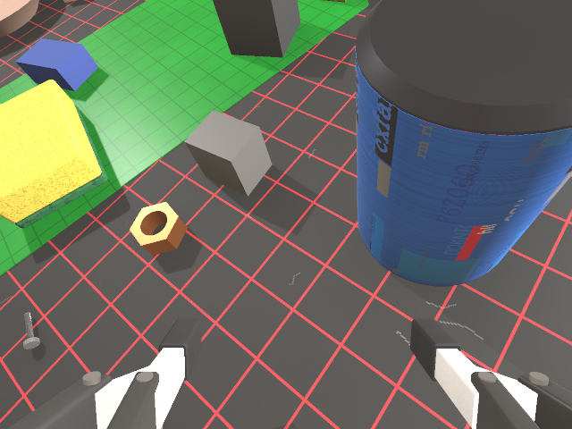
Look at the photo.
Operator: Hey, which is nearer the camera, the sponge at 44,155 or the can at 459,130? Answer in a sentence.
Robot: For the sponge at 44,155 versus the can at 459,130, closer to the camera is the can.
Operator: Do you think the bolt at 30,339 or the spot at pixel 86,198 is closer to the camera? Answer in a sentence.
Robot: Between the bolt at 30,339 and the spot at pixel 86,198, the one that comes first in depth is the bolt at 30,339.
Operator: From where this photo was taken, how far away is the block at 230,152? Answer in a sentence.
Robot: Looking through the camera, the block at 230,152 is about 19 cm away.
